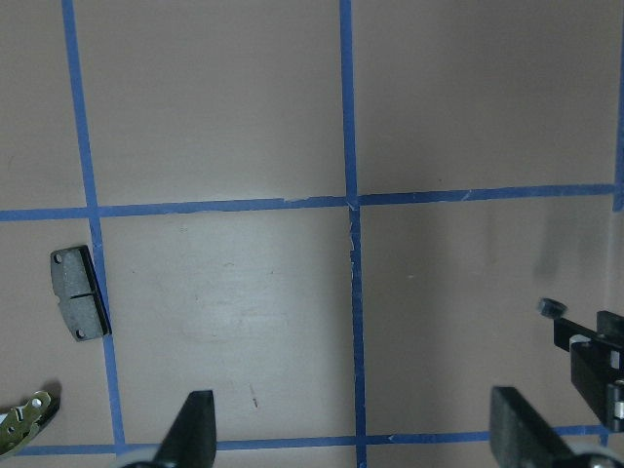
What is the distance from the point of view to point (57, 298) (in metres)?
0.430

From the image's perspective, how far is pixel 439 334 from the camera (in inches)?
17.06

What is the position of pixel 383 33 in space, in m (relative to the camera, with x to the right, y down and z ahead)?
(0.060, -0.176, 0.393)

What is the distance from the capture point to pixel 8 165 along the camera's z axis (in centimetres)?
41.2

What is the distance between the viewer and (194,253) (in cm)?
42.3

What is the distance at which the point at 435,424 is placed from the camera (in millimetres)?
447

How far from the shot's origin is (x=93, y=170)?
16.23 inches

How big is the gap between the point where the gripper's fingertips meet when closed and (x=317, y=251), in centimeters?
26.5

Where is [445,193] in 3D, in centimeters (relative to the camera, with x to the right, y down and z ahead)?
(11.9, -3.9, 41.3)

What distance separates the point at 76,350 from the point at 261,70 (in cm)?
31.9

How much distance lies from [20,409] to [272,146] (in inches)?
13.54

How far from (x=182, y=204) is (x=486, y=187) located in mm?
278

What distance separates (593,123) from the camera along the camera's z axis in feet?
1.319

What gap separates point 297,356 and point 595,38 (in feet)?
1.284

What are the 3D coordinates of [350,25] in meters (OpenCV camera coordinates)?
(0.031, -0.182, 0.392)

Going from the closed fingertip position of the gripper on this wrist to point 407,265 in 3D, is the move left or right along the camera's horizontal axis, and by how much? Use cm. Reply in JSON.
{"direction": "right", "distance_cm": 7.4}

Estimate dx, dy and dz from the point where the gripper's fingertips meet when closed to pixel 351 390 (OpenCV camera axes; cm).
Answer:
(2.4, 9.4, 28.2)

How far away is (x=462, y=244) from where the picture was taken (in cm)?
42.0

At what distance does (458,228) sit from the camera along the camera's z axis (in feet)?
1.369

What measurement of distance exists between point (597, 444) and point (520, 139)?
312 mm

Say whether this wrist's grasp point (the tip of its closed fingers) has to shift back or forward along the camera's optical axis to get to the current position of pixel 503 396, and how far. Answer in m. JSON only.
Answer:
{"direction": "back", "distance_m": 0.024}

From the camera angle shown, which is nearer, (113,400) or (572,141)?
(572,141)

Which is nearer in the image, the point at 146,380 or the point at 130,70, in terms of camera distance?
the point at 130,70

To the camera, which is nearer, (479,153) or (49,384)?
(479,153)

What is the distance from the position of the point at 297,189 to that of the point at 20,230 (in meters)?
0.261
